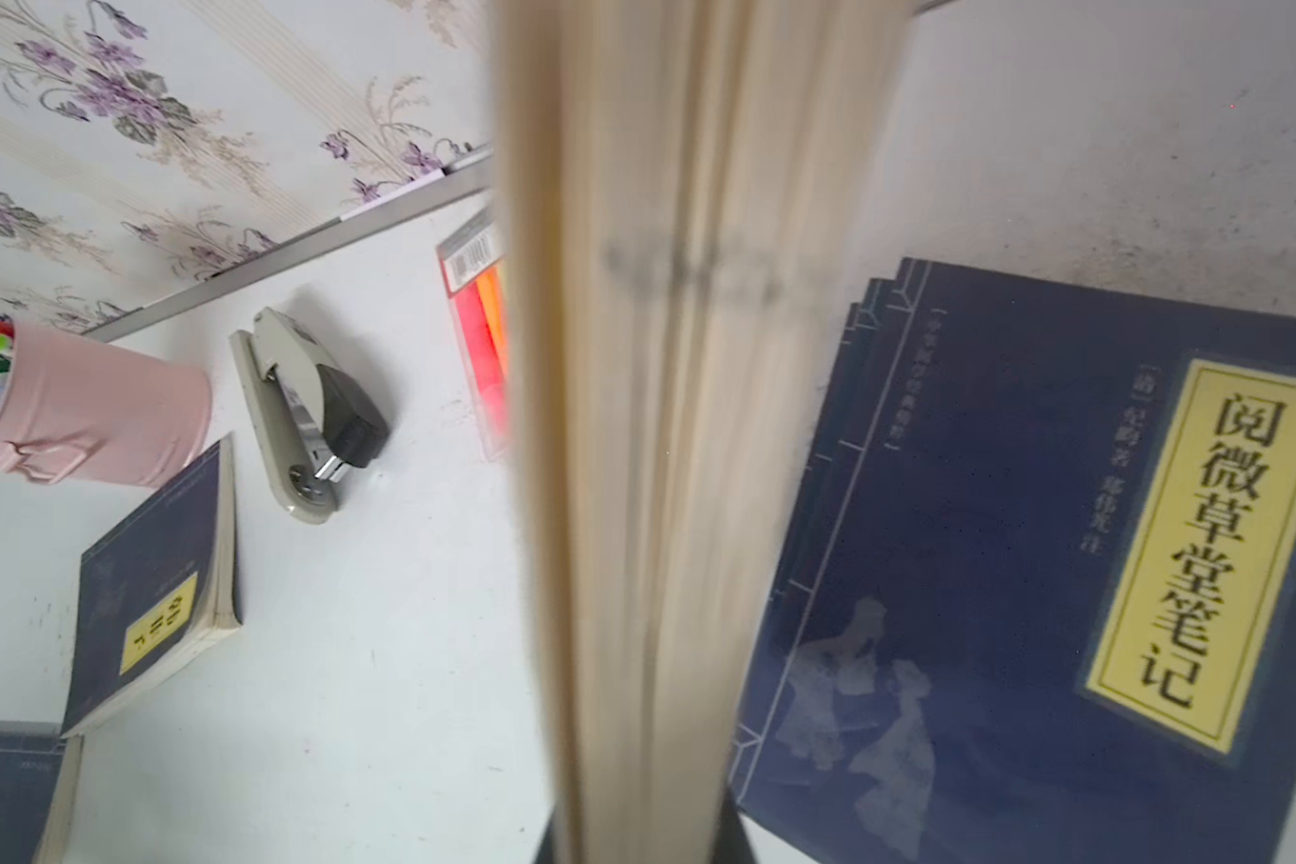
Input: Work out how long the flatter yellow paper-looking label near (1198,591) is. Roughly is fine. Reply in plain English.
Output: In the real world, the longest dimension of the flatter yellow paper-looking label near (1198,591) is about 86 mm.
